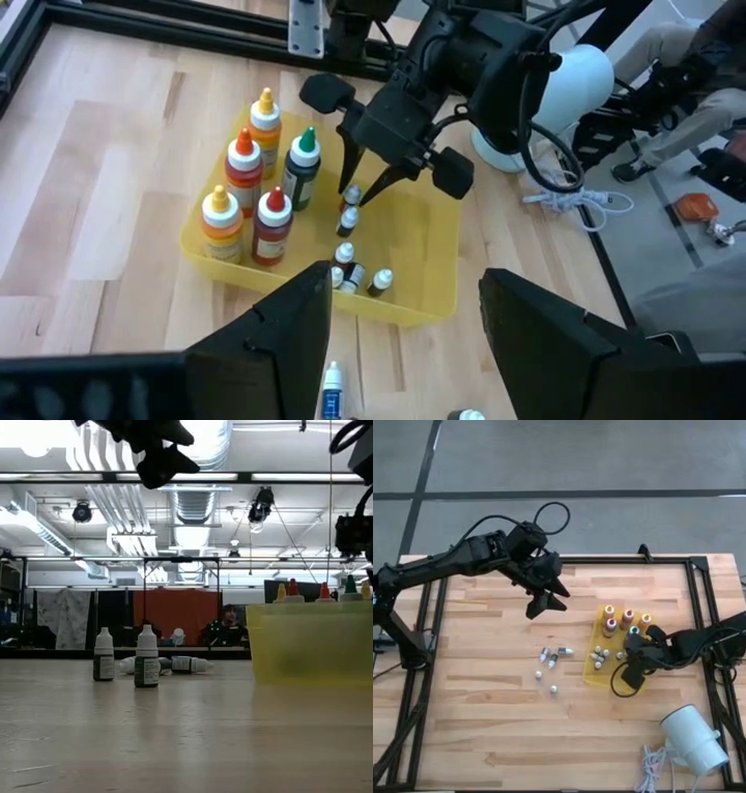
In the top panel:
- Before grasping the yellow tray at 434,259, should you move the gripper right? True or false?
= true
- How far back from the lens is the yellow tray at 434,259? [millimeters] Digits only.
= 442
